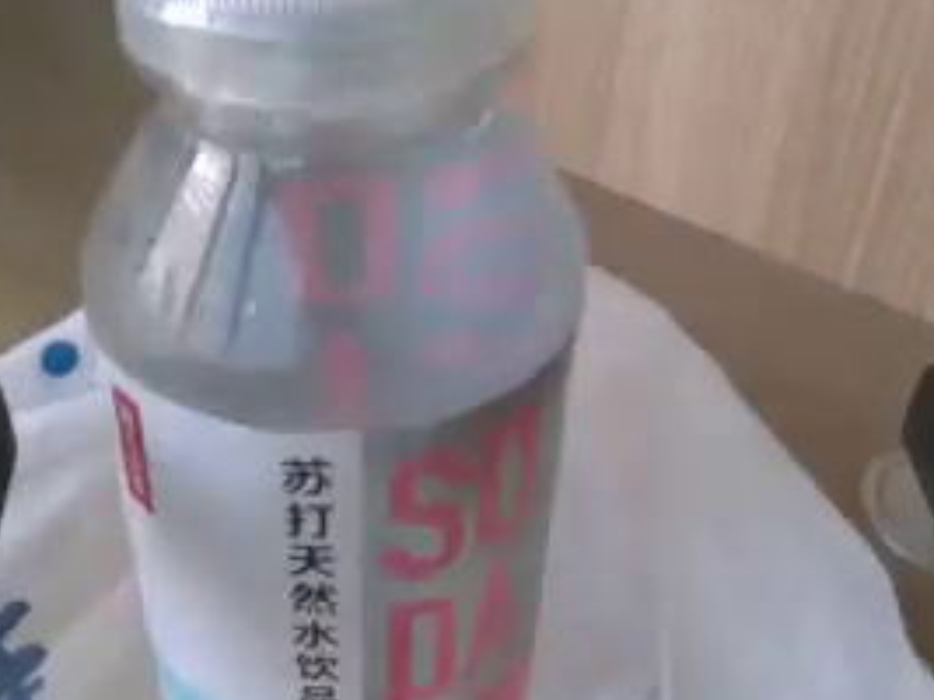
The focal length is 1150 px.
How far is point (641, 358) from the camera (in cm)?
17.9
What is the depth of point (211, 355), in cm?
11.0
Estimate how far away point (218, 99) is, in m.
0.098
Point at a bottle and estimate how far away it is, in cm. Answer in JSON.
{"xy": [334, 260], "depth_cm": 10.2}
